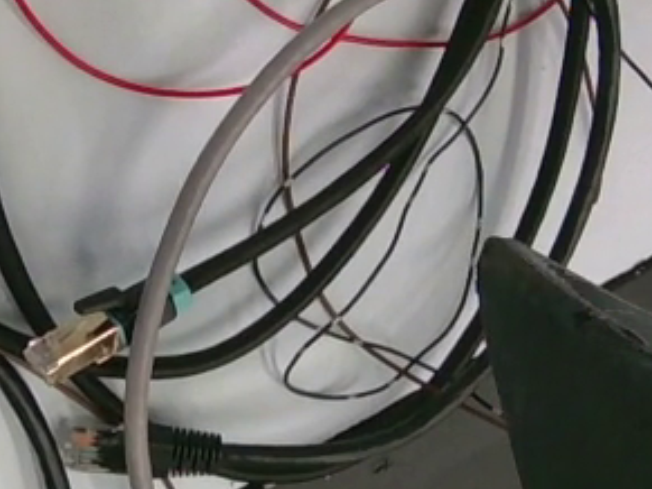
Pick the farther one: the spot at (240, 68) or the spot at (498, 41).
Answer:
The spot at (498, 41)
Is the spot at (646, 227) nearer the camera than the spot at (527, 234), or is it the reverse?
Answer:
The spot at (527, 234)
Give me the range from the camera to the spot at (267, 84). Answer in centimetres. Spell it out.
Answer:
Twenty-two centimetres
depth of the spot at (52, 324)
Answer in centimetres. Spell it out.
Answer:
Twenty-three centimetres
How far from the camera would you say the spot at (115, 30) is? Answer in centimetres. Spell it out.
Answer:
Twenty-two centimetres
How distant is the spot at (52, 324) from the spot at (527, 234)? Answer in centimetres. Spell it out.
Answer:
Sixteen centimetres
